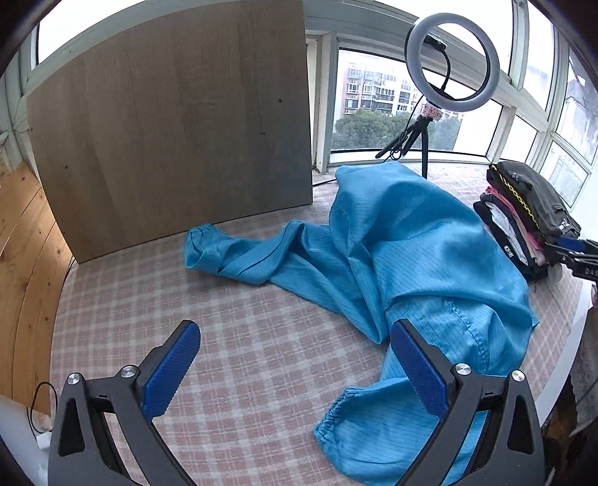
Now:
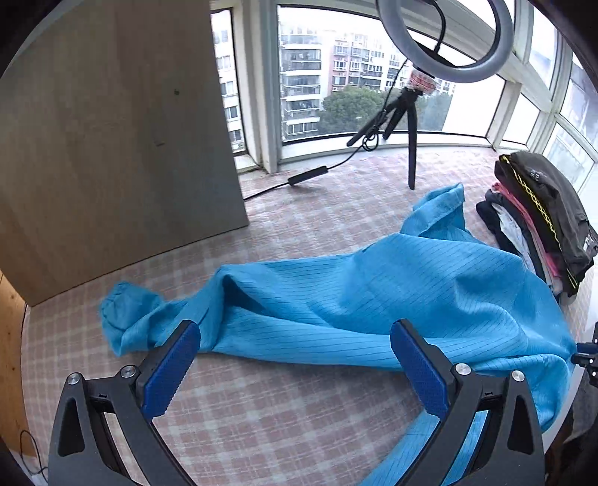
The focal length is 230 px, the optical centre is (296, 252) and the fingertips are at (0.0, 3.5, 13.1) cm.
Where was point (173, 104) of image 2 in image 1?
[276, 107]
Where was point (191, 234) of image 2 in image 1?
[271, 205]
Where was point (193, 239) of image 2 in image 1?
[271, 209]
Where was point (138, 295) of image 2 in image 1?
[222, 235]
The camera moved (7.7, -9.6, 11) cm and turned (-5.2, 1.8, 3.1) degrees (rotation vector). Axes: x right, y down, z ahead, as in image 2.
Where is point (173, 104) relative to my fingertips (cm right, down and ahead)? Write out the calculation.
Same point in image 1: (276, 107)
Lens distortion: too large to triangulate
Estimated depth ≈ 16.9 cm
Right of the camera ≈ -12.2 cm
Down from the camera ≈ -14.7 cm
From the fingertips = (right, down, depth) - fingertips = (-12.2, -14.7, 16.9) - (0.0, 3.5, 13.1) = (-12.2, -18.2, 3.8) cm
Between the fingers? no
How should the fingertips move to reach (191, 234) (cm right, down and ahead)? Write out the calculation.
Same point in image 1: (271, 205)
Lens distortion: too large to triangulate
Estimated depth ≈ 27.7 cm
Right of the camera ≈ -13.6 cm
Down from the camera ≈ -2.3 cm
From the fingertips = (right, down, depth) - fingertips = (-13.6, -2.3, 27.7) - (0.0, 3.5, 13.1) = (-13.6, -5.8, 14.6) cm
Between the fingers? no
